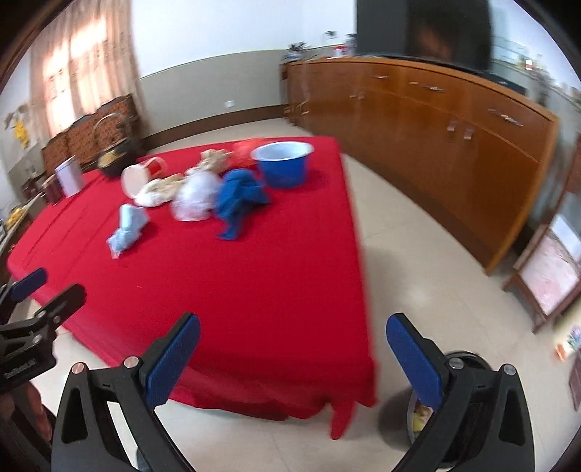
[INFO] camera depth of the spot at pixel (312, 358): 155 mm
[INFO] the spot at pixel (455, 189) minus the spot at pixel (467, 325) depth: 214 mm
[INFO] the spot at pixel (418, 118) range from camera: 836 mm
[INFO] estimated depth of the spot at pixel (190, 228): 274 mm
